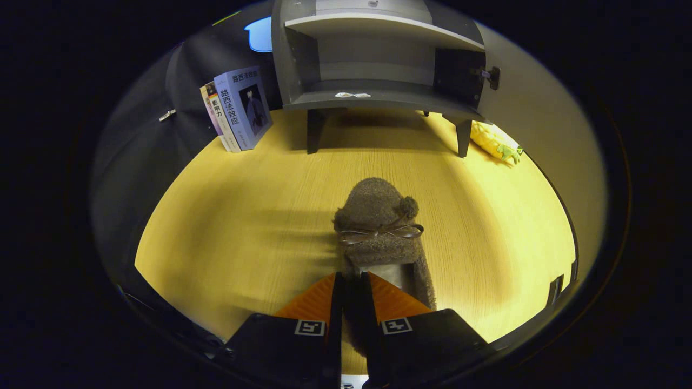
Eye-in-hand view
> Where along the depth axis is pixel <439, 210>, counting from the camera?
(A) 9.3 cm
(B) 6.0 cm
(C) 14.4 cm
A
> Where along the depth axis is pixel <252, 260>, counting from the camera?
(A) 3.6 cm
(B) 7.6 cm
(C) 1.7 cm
B
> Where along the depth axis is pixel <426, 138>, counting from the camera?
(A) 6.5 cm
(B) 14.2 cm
B
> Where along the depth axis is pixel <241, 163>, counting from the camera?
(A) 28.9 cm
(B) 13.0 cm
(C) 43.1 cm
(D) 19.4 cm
B
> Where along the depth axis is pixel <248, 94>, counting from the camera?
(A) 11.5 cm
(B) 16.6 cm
A
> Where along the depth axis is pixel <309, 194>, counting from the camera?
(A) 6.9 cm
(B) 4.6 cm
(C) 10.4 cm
C
